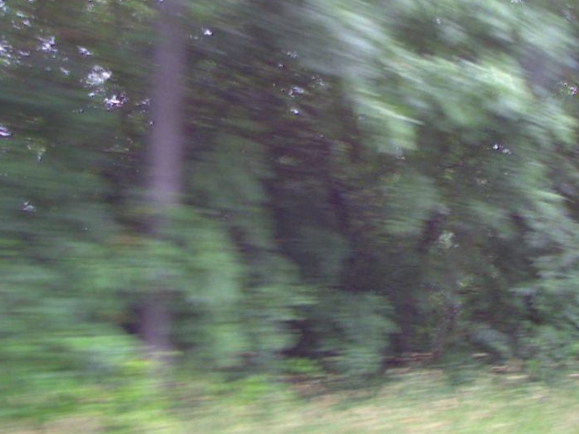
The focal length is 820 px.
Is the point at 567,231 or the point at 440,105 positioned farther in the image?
the point at 567,231

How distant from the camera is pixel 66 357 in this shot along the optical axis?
197 inches

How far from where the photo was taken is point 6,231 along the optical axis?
552cm

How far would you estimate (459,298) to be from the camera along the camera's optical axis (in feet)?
34.2

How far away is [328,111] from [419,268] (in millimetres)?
2372

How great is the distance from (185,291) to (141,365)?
819mm

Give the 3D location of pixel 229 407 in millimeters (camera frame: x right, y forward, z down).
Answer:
(-497, 6574, 1497)

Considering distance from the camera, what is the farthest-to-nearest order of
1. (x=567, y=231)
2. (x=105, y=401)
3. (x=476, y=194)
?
(x=567, y=231) > (x=476, y=194) > (x=105, y=401)

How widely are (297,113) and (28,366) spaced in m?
3.50

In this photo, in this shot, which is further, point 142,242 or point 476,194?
point 476,194

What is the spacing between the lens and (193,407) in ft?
21.1

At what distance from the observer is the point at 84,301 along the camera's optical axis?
548 centimetres

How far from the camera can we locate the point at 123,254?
5.54m

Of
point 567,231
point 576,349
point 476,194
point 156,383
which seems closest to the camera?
point 156,383

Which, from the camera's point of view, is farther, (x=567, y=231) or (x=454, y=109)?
(x=567, y=231)

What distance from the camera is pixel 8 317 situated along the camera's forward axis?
16.4 ft

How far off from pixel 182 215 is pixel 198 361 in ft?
3.85

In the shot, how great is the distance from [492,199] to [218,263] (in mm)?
2827

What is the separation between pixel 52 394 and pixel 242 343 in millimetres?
1949

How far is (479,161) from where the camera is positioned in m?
7.95

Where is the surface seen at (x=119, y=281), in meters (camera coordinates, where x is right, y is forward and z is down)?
(-1.21, 5.69, 0.43)

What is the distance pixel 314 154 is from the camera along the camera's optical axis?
7995 millimetres

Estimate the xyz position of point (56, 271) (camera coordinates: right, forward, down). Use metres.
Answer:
(-1.58, 5.39, 0.35)
